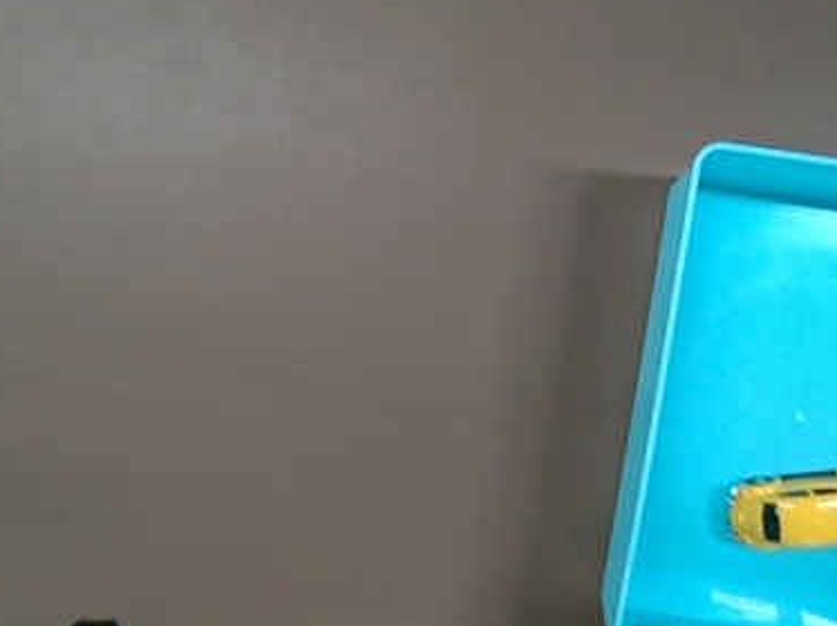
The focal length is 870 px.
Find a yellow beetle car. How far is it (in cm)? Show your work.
Location: (820, 508)
Endpoints: (807, 476), (815, 547)
Apparent size = √((815 - 807)² + (547 - 476)²) = 71 px
Actual size ≈ 4.6 cm
Distance = focal length × actual size / apparent size = 870 × 4.6 / 71 = 56.4 cm
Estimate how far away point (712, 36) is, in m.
0.568
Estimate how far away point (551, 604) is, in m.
0.605
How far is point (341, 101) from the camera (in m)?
0.583
